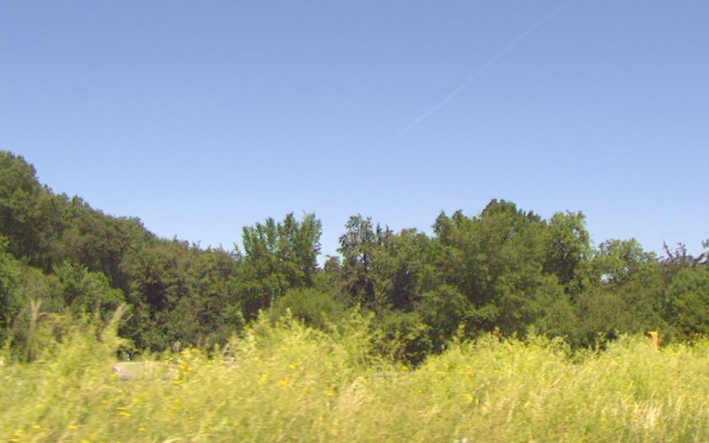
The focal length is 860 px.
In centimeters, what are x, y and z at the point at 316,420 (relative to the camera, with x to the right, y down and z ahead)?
(-19, 93, 412)

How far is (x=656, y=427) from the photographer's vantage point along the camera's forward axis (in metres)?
5.36

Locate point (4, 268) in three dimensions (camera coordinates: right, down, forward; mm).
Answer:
(-22902, 2922, 54617)

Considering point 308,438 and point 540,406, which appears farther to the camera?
point 540,406

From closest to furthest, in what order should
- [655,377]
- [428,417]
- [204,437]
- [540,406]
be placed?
[204,437]
[428,417]
[540,406]
[655,377]

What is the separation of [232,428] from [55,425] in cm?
79

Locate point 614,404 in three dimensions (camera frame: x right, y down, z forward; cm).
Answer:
(150, 103, 509)

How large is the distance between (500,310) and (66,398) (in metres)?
52.4

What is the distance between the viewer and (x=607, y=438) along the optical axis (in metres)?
5.13

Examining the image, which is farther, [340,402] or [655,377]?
[655,377]

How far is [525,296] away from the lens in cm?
5597

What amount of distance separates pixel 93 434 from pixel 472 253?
53.1m

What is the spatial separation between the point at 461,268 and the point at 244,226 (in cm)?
1986

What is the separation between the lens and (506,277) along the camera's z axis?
55.5 m

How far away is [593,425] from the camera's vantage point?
4983 millimetres

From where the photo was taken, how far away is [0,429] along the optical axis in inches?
129

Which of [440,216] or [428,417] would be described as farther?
[440,216]

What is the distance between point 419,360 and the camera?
22.0 ft

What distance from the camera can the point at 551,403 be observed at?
17.1 ft

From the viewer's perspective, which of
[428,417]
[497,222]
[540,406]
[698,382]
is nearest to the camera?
[428,417]

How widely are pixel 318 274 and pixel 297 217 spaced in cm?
440

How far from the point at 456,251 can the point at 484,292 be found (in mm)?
5314

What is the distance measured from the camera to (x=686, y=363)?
7073mm
